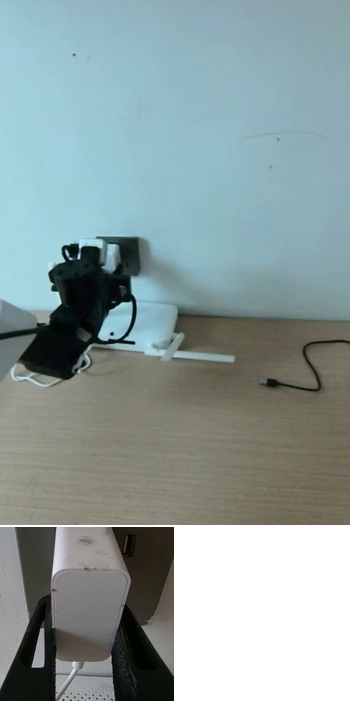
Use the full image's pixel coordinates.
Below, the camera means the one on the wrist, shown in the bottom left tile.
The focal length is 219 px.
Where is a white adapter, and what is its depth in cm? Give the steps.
Location: (90, 605)
Endpoints: (51, 590), (128, 590)
Size in the image = 128 - 51 = 77 px
True size ~ 3.1 cm
Depth = focal length * true size / size in the image = 219 * 3.1 / 77 = 8.8 cm
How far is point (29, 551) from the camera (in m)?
0.128
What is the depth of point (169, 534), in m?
0.122
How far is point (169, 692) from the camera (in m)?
0.070
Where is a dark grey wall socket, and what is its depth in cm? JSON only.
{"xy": [149, 572], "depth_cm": 13.8}
